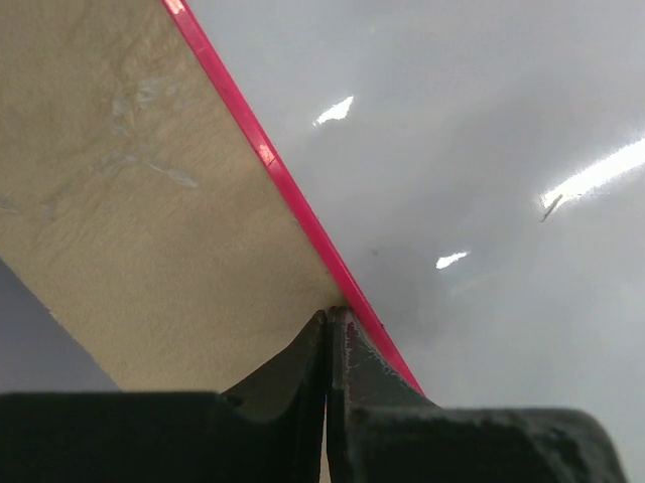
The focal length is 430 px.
The picture puts the spot at pixel (149, 288) at a depth of 156 mm.
In this photo, of the spot at pixel (260, 165) and the spot at pixel (172, 422), the one closer to the camera is the spot at pixel (172, 422).
From the look of it, the spot at pixel (60, 385) is 180 mm from the camera.
From the lens, the spot at pixel (267, 229) is about 141 mm away.
